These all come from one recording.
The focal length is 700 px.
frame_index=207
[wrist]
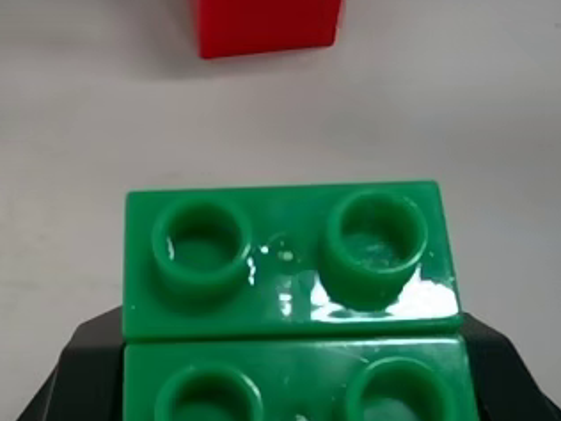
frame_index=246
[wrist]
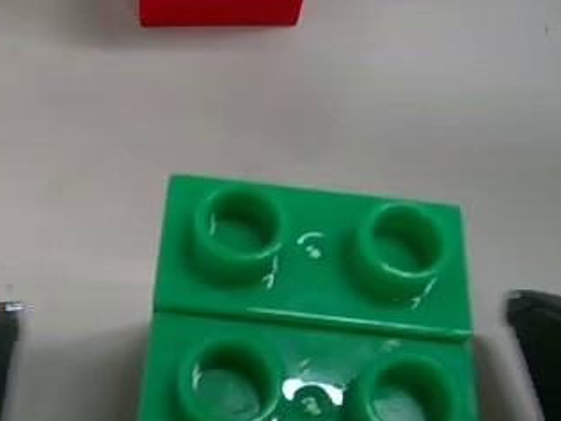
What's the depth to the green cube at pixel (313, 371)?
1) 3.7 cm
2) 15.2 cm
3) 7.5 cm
3)
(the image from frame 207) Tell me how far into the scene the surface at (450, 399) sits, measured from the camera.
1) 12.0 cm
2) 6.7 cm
2)
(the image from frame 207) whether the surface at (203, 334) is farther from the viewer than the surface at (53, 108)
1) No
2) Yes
1)
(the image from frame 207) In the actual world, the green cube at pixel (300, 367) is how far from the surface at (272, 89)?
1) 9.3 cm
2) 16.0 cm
1)
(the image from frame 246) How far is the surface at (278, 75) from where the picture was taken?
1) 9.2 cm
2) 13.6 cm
2)
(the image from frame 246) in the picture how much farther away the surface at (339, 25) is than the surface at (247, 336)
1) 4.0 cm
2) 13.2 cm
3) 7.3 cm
3)
